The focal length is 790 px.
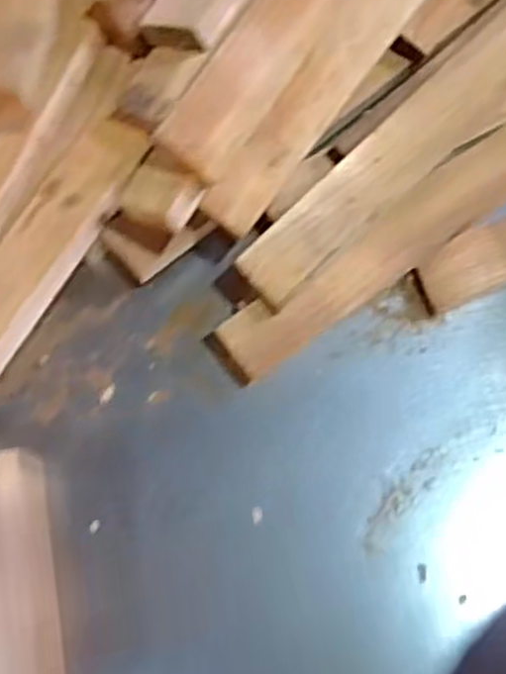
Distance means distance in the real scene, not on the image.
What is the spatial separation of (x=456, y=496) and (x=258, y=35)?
36.9 cm

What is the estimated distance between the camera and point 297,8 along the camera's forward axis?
22.78 inches

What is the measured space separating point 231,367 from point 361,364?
108mm

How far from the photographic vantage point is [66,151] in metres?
0.602

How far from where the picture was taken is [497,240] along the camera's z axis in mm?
633

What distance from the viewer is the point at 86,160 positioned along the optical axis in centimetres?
59.5

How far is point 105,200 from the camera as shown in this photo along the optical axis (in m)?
0.577

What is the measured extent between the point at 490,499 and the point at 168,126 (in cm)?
36.1

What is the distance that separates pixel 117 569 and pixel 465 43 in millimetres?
486

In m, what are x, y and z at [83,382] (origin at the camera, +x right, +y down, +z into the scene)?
(-0.130, 0.038, 0.636)

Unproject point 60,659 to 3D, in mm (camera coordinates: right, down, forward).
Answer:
(-136, 232, 567)

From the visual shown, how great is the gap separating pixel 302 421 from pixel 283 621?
15.4 centimetres

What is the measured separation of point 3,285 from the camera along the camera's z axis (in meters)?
0.554

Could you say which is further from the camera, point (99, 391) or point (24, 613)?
point (99, 391)

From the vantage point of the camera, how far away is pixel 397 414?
2.042 feet

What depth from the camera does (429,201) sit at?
0.599m

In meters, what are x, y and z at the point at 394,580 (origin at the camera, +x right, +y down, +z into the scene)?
(0.111, 0.190, 0.592)

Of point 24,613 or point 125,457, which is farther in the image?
point 125,457

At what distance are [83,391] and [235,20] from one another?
295 mm

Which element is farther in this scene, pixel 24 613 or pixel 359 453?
pixel 359 453

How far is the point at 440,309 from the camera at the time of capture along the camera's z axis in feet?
2.071
